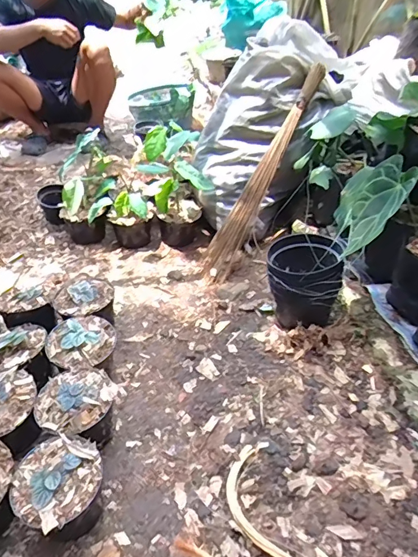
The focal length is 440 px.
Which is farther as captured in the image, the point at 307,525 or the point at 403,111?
the point at 403,111

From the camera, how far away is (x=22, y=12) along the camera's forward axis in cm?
180.1

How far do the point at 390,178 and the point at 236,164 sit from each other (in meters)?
0.560

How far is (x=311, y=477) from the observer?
822 mm

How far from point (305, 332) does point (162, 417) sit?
389 mm

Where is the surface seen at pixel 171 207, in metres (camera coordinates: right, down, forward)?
(-0.123, -0.232, 1.425)

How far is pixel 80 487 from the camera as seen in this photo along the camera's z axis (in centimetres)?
69.7

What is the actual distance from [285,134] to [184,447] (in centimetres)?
90.7

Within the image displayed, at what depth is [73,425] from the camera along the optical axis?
775 millimetres

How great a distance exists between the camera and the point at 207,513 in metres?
0.772

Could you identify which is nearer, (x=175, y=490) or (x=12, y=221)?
(x=175, y=490)

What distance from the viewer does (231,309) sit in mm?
1209

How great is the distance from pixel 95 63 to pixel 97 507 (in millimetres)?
1631

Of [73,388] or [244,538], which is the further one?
[73,388]

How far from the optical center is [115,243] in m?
1.472

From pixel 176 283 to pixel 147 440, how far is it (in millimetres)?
519

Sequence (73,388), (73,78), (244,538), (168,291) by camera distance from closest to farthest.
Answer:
(244,538) → (73,388) → (168,291) → (73,78)

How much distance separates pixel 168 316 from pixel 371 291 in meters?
0.535

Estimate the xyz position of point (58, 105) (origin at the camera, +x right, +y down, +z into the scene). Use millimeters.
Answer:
(-716, -827, 2039)

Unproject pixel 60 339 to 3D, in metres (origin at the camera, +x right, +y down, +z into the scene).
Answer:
(-0.319, 0.130, 0.928)

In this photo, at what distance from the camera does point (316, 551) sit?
72.4cm

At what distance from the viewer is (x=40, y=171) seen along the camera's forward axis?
5.942 ft

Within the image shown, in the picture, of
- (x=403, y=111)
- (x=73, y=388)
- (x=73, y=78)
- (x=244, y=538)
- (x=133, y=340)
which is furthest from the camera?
(x=73, y=78)
